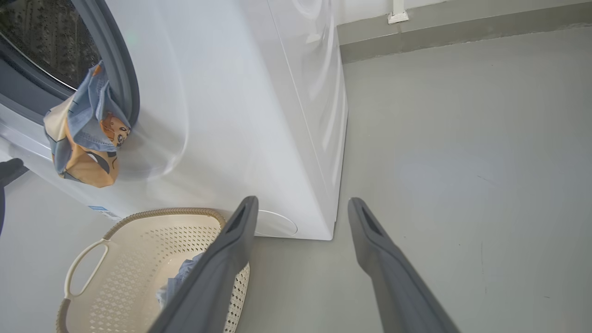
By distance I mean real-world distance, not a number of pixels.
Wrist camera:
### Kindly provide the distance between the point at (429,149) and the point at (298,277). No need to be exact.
~0.38 m

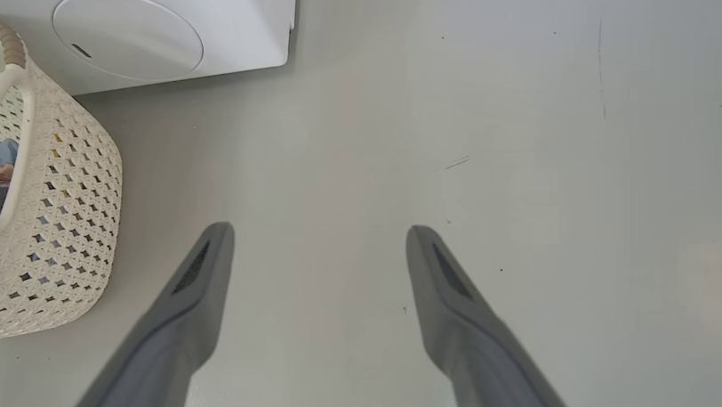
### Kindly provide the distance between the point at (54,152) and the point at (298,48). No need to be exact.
~0.21 m

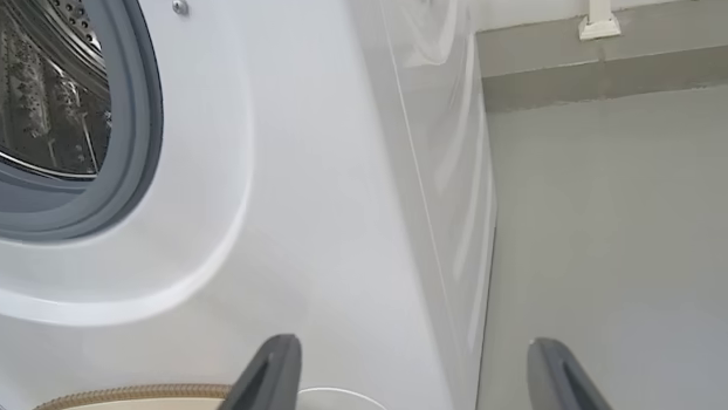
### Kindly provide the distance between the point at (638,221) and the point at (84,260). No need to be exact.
~0.63 m

